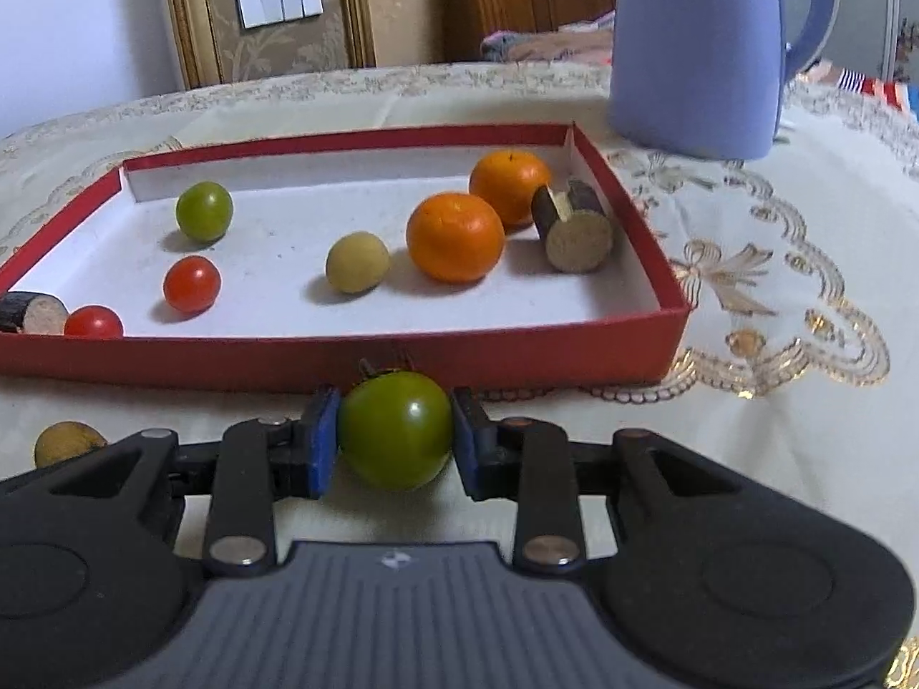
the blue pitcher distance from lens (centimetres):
31
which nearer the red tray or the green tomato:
green tomato
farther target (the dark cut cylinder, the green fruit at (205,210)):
green fruit
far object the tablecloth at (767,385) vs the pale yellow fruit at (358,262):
pale yellow fruit
